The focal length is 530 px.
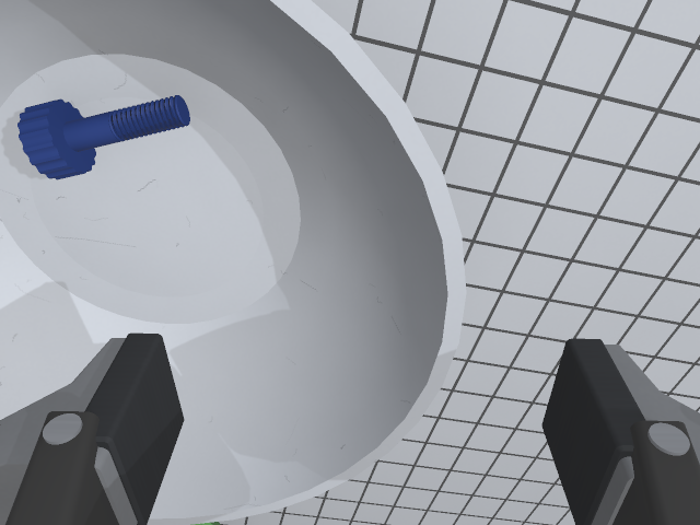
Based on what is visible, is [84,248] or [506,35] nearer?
[506,35]

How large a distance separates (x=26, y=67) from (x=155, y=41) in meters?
0.027

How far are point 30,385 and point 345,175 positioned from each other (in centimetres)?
9.4

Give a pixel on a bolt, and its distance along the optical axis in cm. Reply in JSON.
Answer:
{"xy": [72, 137], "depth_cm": 10.1}

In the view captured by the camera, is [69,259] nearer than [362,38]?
No

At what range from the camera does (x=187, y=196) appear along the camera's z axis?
12.0cm

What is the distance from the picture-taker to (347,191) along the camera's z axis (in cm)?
10.7

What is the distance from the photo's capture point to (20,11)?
0.089m

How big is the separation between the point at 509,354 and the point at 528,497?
0.078 metres

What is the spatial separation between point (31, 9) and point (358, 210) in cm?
6.6

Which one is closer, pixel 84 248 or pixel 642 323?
pixel 84 248

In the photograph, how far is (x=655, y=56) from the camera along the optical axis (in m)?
0.107

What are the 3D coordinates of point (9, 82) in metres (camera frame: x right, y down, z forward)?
(-0.066, -0.035, 0.103)

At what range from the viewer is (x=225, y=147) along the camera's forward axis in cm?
11.3

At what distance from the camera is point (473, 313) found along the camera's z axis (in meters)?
0.146

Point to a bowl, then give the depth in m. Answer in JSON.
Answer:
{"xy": [231, 240], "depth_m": 0.127}

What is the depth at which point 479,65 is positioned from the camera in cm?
10.8

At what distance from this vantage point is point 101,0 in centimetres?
8.7

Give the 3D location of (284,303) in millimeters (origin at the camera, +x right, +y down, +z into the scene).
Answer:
(-16, 10, 133)
